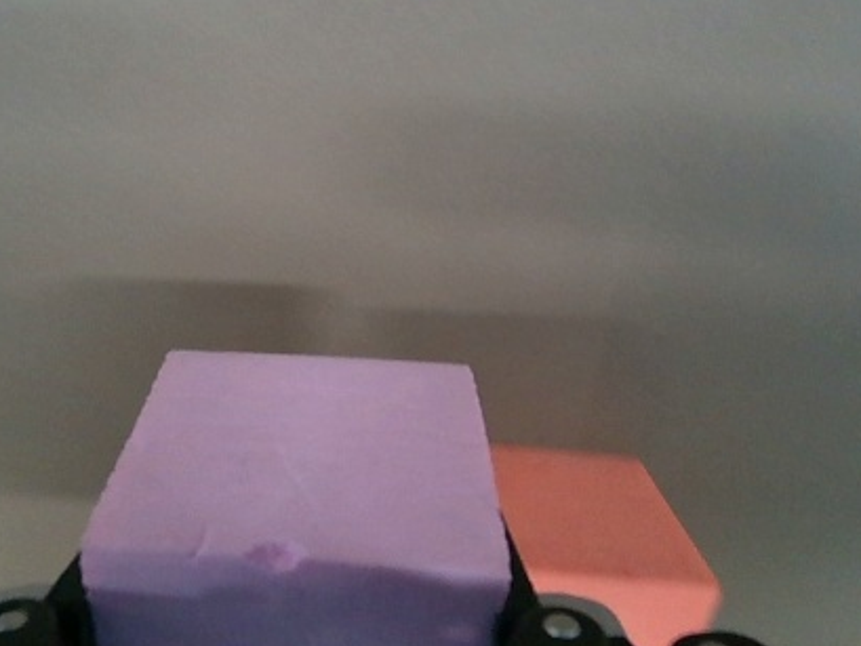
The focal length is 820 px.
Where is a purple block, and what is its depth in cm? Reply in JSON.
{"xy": [297, 564], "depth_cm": 11.3}
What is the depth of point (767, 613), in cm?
28.5
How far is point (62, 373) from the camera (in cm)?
24.0
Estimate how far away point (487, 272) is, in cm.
23.6
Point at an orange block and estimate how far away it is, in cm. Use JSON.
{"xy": [596, 533], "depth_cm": 20.8}
